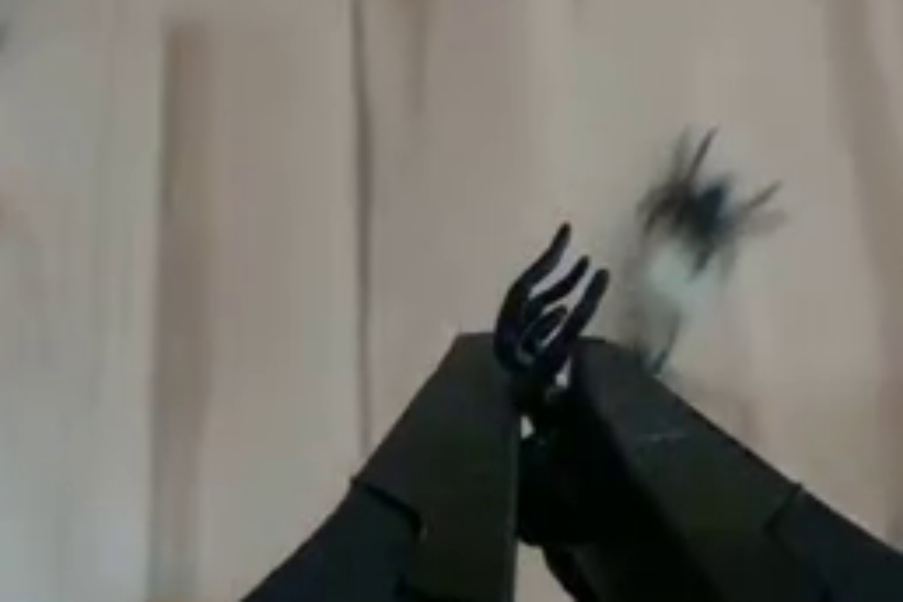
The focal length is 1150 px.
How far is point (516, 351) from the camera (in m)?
0.10
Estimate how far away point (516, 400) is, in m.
0.09
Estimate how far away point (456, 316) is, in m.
0.25
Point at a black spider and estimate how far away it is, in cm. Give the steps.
Location: (694, 215)
Endpoints: (667, 179), (754, 232)
Span in the image = √((754 − 667)² + (232 − 179)²) = 102 px
Physical span ≈ 2.4 cm
Depth = focal length × physical span ÷ span in the image = 1150 × 2.4 ÷ 102 = 27.1 cm
